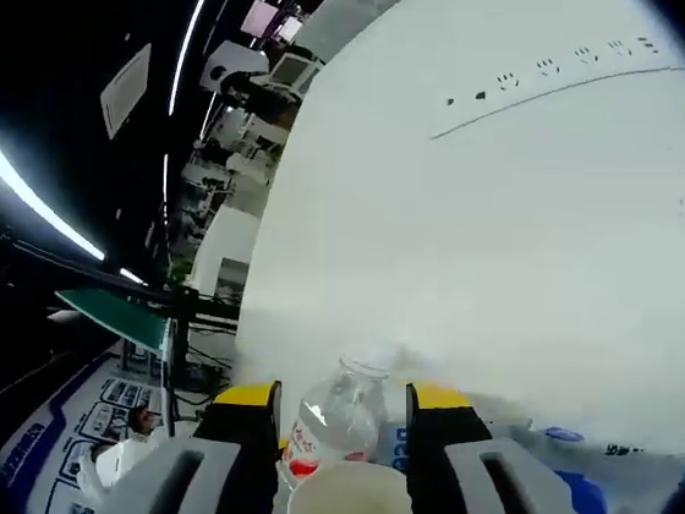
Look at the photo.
> what depth is point [559, 273] at
10.1 cm
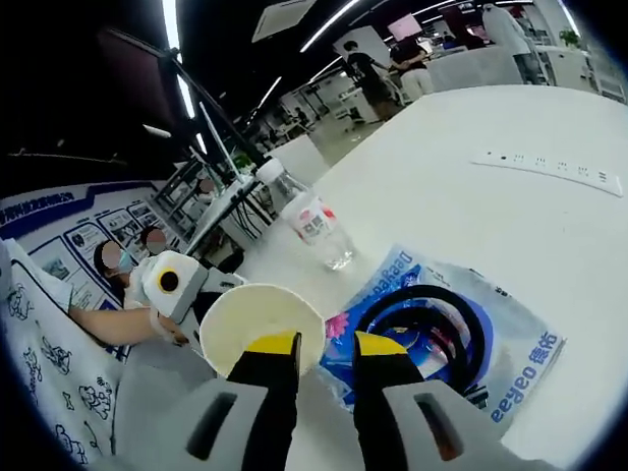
> what depth is the blue packet @ [476, 296] at
14.6 cm
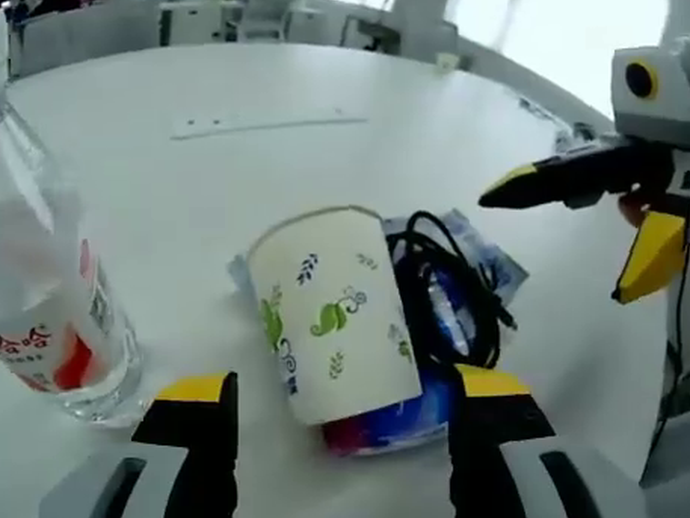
> what depth is the smooth white table @ [271, 107] at
41.9 cm
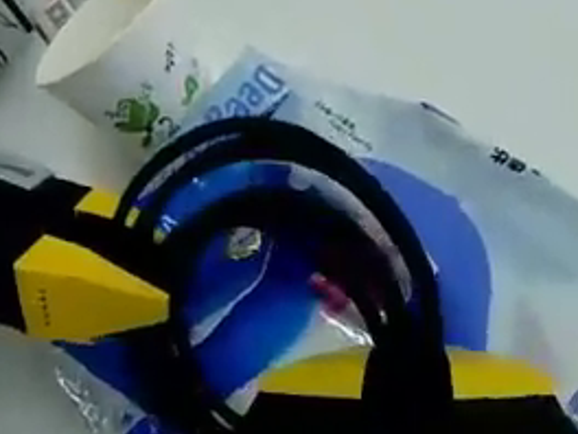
> what depth is point [132, 3] at
20.0 cm
